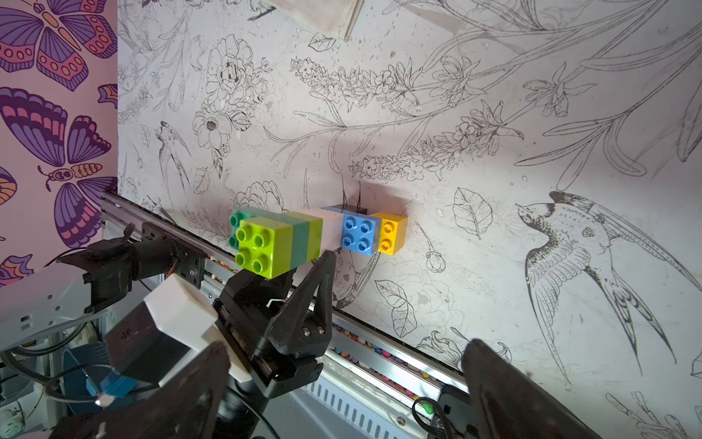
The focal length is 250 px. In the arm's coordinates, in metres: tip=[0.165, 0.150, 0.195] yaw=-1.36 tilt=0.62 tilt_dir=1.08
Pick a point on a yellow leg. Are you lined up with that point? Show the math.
Yellow leg: at (391, 233)
Spot straight below the gripper: (432, 252)
Offset right in the image ≈ -0.033 m
Offset up in the image ≈ 0.021 m
Image right, in the arm's axes = (cos(yaw), sin(yaw)) = (cos(-1.36), sin(-1.36)) = (0.209, -0.978)
Image up, in the arm's axes = (-sin(yaw), cos(yaw)) = (0.978, 0.209)
Move = offset right × image right + offset up × image up = -0.033 × (0.209, -0.978) + 0.021 × (0.978, 0.209) = (0.014, 0.037) m
New position = tip + move = (0.165, 0.150) + (0.014, 0.037) = (0.179, 0.187) m
Distance to move = √(0.014² + 0.037²) = 0.040 m
Lined up (within 0.02 m)? 0.040 ≥ 0.02, so no
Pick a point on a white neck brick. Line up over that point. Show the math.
White neck brick: at (333, 228)
Spot straight below the gripper: (432, 252)
Offset right in the image ≈ -0.076 m
Offset up in the image ≈ 0.028 m
Image right, in the arm's axes = (cos(yaw), sin(yaw)) = (cos(-1.36), sin(-1.36)) = (0.209, -0.978)
Image up, in the arm's axes = (-sin(yaw), cos(yaw)) = (0.978, 0.209)
Move = offset right × image right + offset up × image up = -0.076 × (0.209, -0.978) + 0.028 × (0.978, 0.209) = (0.011, 0.080) m
New position = tip + move = (0.165, 0.150) + (0.011, 0.080) = (0.176, 0.230) m
Distance to move = √(0.011² + 0.080²) = 0.081 m
Lined up before the move (within 0.02 m)? 0.081 ≥ 0.02, so no
